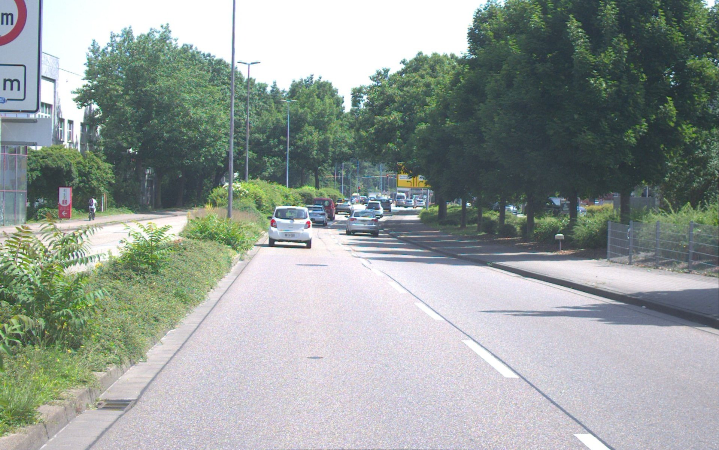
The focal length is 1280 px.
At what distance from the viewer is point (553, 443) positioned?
8.44m

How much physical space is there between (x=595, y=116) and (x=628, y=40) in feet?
7.75

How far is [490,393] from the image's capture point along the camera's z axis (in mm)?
10717

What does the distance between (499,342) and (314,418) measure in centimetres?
579

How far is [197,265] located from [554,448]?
48.2ft

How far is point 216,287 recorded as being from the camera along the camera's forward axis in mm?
20069

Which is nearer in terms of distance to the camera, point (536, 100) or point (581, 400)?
point (581, 400)

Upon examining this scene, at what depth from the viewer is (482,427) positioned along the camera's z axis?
8973 mm

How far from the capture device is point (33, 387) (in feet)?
26.9

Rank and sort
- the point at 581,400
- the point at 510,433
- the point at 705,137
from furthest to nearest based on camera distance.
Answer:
the point at 705,137 > the point at 581,400 > the point at 510,433

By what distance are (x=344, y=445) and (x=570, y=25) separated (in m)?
31.3

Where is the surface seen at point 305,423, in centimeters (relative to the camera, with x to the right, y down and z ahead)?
(-37, 143, 910)

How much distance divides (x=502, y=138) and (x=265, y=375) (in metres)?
29.1

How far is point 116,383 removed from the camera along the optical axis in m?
10.5

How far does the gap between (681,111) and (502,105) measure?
222 inches

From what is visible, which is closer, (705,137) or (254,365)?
(254,365)

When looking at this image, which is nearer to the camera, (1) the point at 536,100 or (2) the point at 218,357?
(2) the point at 218,357

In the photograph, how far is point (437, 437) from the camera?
8.69 m

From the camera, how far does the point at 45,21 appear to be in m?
11.1

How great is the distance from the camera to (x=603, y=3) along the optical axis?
37950 mm

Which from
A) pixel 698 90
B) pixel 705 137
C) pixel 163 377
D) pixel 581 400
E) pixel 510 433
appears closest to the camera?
pixel 510 433

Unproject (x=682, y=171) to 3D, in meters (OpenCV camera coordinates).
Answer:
(9.92, -1.48, 39.17)

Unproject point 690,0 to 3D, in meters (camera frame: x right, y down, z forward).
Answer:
(9.70, -6.35, 37.38)
